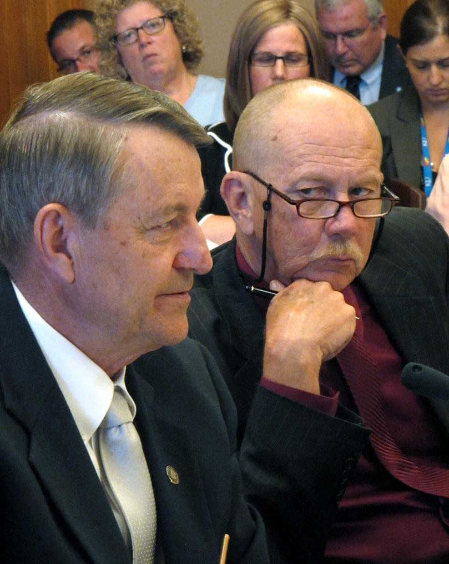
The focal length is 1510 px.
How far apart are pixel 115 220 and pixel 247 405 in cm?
118

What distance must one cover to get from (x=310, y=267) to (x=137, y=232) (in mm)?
1266

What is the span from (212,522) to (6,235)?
22.8 inches

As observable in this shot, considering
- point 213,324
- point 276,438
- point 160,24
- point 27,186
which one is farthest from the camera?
point 160,24

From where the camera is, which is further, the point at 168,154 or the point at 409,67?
the point at 409,67

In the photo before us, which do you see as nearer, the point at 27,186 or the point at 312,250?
the point at 27,186

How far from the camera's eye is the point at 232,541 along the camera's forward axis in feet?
8.07

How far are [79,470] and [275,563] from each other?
0.85 meters

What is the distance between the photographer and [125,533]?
83.4 inches

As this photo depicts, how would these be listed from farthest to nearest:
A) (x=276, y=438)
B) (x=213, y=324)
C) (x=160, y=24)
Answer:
(x=160, y=24) > (x=213, y=324) > (x=276, y=438)

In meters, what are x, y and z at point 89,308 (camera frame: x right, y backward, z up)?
(-0.19, -2.11, -0.04)

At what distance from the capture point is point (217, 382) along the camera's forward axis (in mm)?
2656

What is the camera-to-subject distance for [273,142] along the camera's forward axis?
3.30 meters

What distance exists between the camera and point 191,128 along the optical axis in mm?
2273

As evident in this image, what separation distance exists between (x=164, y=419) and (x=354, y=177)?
3.42 feet

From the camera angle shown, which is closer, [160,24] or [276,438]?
[276,438]

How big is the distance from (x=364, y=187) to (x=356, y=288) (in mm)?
496

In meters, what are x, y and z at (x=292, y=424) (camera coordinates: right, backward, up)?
(0.12, -2.80, -0.26)

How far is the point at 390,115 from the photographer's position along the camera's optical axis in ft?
22.1

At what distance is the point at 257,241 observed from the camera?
345 cm

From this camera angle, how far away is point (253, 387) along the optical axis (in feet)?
10.5

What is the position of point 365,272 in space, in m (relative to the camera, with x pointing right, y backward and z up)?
(0.35, -3.79, 0.02)

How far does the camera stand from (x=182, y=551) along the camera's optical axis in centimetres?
221
